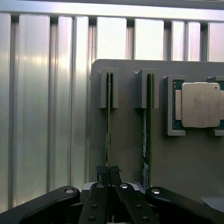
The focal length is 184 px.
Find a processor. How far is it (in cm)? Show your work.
Location: (201, 105)
Endpoints: (199, 128), (199, 83)
Span in pixels = 128 - 83 = 45 px
Physical span ≈ 4.3 cm
Depth = focal length · physical span / span in pixels = 184 · 4.3 / 45 = 17.6 cm
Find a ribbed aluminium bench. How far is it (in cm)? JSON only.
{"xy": [22, 117], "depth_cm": 18.8}
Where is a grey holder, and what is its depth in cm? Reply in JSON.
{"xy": [129, 154], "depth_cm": 18.5}
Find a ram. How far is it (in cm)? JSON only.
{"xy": [108, 135], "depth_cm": 16.7}
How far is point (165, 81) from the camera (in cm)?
18.2
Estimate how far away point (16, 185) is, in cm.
18.9
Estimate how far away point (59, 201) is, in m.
0.090
